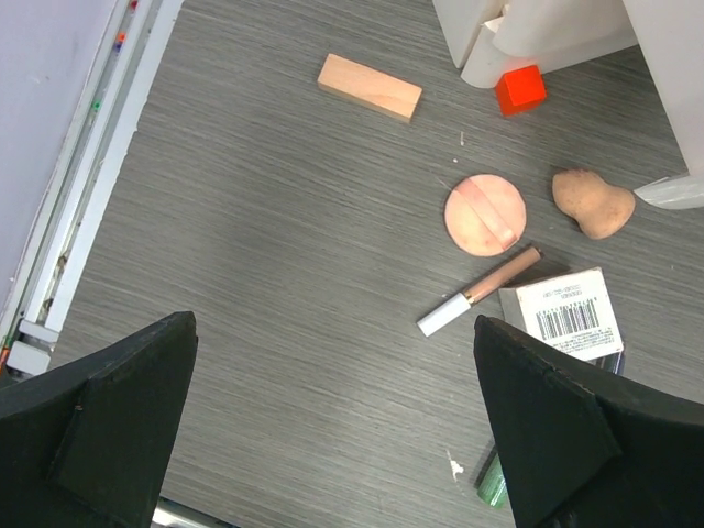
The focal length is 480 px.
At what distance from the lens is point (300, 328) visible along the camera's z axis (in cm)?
35.8

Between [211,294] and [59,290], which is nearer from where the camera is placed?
[211,294]

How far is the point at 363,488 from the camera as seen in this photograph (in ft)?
1.15

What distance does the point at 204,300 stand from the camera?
0.36 meters

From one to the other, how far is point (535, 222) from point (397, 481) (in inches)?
8.57

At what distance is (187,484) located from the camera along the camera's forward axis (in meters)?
0.35

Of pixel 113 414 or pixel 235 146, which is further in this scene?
pixel 235 146

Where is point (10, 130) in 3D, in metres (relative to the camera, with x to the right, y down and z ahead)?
(-0.262, -0.103, 0.356)

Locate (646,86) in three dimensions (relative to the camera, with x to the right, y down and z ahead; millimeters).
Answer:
(220, -133, 359)

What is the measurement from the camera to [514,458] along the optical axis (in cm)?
11.6

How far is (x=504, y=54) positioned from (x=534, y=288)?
0.15 meters

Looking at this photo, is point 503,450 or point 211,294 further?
point 211,294

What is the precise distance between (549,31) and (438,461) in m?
0.29

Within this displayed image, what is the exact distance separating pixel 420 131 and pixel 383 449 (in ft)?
0.79

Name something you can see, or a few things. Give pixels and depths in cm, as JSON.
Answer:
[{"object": "peach teardrop sponge", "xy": [594, 204], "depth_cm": 32.4}, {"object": "barcode label", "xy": [560, 314], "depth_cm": 30.7}, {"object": "pale wooden block", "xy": [371, 86], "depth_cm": 35.1}, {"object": "round peach puff", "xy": [484, 213], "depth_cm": 34.6}, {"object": "white cap", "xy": [444, 315], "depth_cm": 34.5}]

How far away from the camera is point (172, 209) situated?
36.6 cm

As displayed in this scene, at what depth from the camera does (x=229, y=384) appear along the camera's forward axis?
0.36 m

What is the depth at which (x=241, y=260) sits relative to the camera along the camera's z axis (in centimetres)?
36.2
